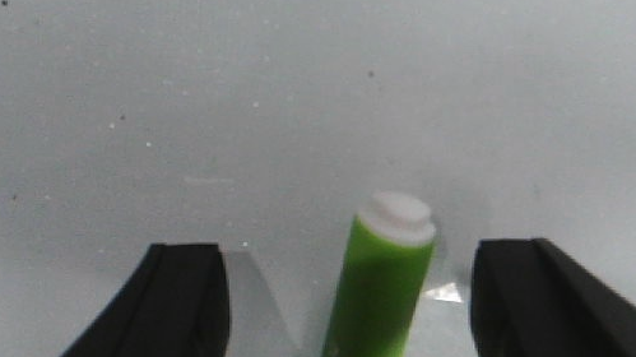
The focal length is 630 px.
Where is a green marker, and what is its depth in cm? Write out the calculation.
Position in the image: (372, 341)
Endpoints: (331, 312), (409, 331)
Span in the image = √((409 − 331)² + (331 − 312)²) = 80 px
True span ≈ 1.5 cm
Depth = focal length × true span ÷ span in the image = 630 × 1.5 ÷ 80 = 11.8 cm
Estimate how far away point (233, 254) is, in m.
0.13
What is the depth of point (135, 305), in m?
0.09
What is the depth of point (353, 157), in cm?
12.4
